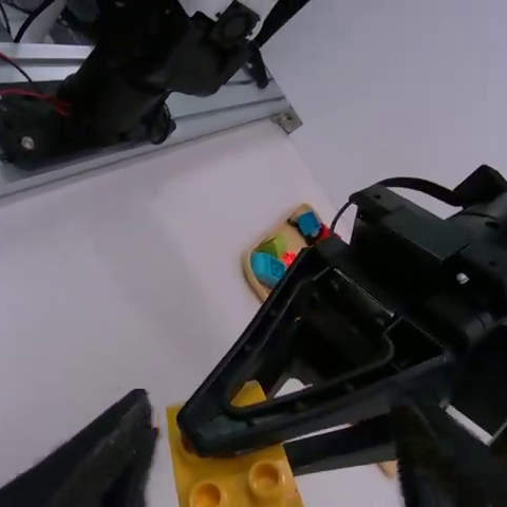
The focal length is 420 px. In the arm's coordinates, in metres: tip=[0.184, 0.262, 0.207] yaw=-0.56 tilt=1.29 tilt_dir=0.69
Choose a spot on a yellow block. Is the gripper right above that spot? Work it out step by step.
Yellow block: pixel (256, 480)
Where the gripper would land: (175, 441)
Offset right in the image: about 0.021 m
Offset up in the image: about -0.008 m
Image right, in the arm's axes = (cos(yaw), sin(yaw)) = (cos(-0.56), sin(-0.56)) = (0.847, -0.531)
Image up, in the arm's axes = (-sin(yaw), cos(yaw)) = (0.531, 0.847)
Move = offset right * image right + offset up * image up = 0.021 * (0.847, -0.531) + (-0.008) * (0.531, 0.847) = (0.014, -0.018) m
Goal = tip + move = (0.184, 0.262) + (0.014, -0.018) = (0.198, 0.244) m
Distance to move = sqrt(0.014^2 + (-0.018)^2) = 0.023 m
Lined up (within 0.02 m)? 0.023 >= 0.02, so no
